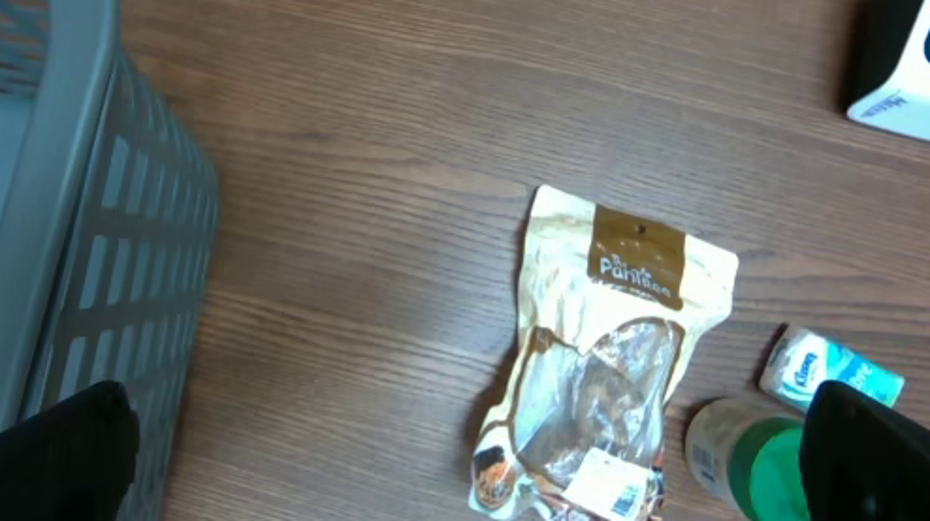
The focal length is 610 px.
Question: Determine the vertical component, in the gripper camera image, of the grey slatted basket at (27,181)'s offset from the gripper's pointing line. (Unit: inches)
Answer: Nudge it 0.4 inches up.

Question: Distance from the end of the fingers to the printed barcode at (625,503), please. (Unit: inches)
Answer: The gap is 13.9 inches.

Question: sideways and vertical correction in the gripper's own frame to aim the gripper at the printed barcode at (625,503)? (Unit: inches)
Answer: The gripper should go 4.7 inches right and 10.6 inches down.

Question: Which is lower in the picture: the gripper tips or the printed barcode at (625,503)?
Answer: The printed barcode at (625,503) is lower in the picture.

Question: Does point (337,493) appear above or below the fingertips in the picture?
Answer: Point (337,493) appears below the fingertips in the picture.

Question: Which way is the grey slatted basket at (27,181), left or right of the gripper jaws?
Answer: Left, judging by the image.

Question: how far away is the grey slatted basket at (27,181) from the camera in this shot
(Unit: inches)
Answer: Depth: 6.1 inches.

